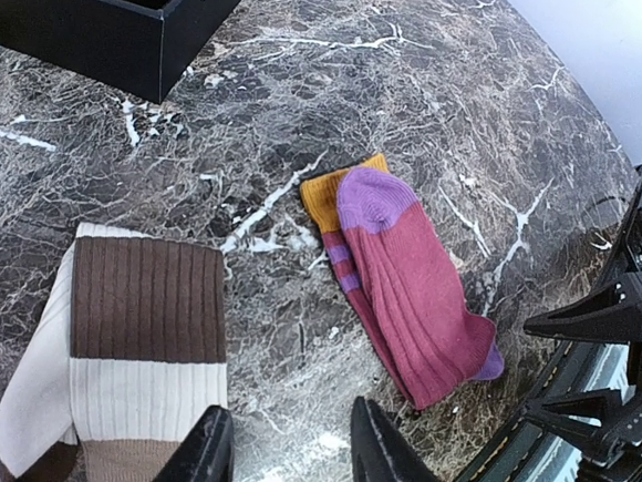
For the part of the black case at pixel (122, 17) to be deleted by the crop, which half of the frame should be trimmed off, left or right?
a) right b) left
b
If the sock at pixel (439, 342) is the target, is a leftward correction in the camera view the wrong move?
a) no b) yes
b
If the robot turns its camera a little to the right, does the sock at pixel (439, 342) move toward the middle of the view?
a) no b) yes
b
